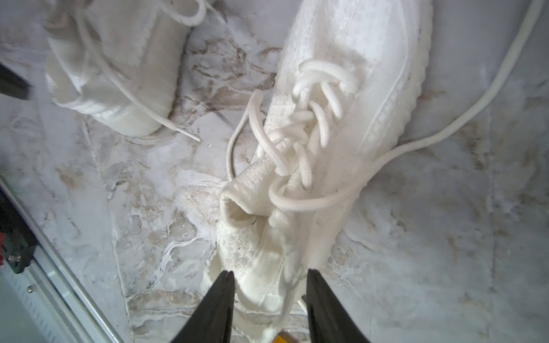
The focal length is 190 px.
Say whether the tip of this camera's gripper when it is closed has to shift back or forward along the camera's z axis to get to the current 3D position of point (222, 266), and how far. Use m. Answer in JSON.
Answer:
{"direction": "forward", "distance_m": 0.018}

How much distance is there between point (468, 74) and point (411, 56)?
0.05 m

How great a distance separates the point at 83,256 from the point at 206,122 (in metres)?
0.25

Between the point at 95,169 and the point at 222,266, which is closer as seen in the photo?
the point at 222,266

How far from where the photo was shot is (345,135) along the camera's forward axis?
110 mm

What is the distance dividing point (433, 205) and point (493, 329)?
0.08m

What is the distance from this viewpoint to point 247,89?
167 millimetres

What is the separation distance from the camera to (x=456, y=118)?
0.410 feet

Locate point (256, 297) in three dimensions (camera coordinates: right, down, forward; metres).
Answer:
(-0.008, 0.064, 0.103)

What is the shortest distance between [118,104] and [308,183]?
6.64 inches

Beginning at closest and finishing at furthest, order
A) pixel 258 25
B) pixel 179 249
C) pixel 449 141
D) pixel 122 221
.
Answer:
1. pixel 449 141
2. pixel 258 25
3. pixel 179 249
4. pixel 122 221

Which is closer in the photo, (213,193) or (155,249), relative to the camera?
(213,193)

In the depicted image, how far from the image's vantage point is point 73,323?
0.27m

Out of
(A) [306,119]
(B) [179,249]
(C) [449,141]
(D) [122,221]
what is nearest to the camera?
(A) [306,119]

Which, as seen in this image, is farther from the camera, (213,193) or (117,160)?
(117,160)

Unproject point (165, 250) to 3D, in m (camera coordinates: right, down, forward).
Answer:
(-0.114, 0.082, 0.209)

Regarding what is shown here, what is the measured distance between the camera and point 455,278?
0.13m

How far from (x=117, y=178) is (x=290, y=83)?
0.23 m

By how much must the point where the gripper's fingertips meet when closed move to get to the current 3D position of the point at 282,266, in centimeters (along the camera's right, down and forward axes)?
(0.6, -0.4, 0.5)

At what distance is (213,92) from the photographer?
0.18 metres

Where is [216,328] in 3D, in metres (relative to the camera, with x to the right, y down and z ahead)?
(-0.020, 0.055, 0.072)

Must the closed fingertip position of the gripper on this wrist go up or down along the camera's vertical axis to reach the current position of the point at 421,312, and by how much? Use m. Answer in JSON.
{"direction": "down", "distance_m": 0.046}

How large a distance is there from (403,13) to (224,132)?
0.14m

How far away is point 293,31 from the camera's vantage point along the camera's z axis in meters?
0.12

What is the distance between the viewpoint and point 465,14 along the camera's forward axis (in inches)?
4.70

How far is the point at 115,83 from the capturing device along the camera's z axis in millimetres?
150

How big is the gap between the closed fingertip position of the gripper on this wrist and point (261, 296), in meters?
0.02
